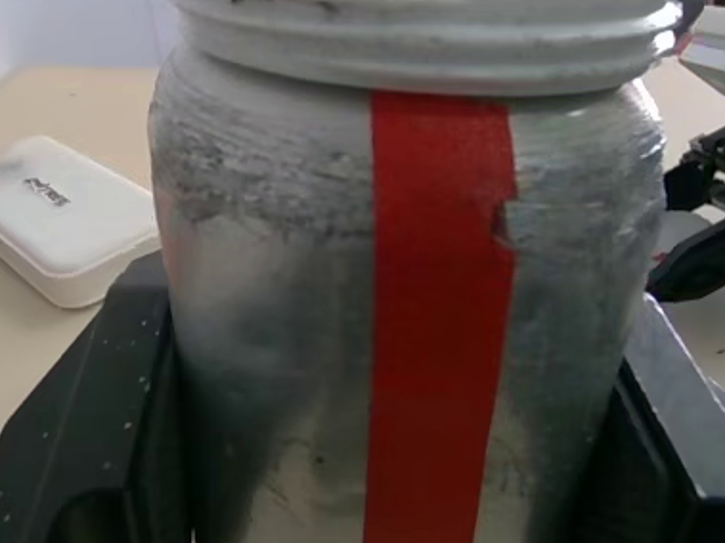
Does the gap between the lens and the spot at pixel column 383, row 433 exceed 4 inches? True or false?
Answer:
False.
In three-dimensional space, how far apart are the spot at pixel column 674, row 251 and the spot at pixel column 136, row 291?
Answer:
The vector from the spot at pixel column 674, row 251 to the spot at pixel column 136, row 291 has a length of 12.2 inches.
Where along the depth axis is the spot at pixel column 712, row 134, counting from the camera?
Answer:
From the viewpoint of this photo, the spot at pixel column 712, row 134 is 14.2 inches away.
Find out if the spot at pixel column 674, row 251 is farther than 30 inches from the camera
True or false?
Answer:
False.
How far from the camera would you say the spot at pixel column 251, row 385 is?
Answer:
The depth of the spot at pixel column 251, row 385 is 2.5 inches.
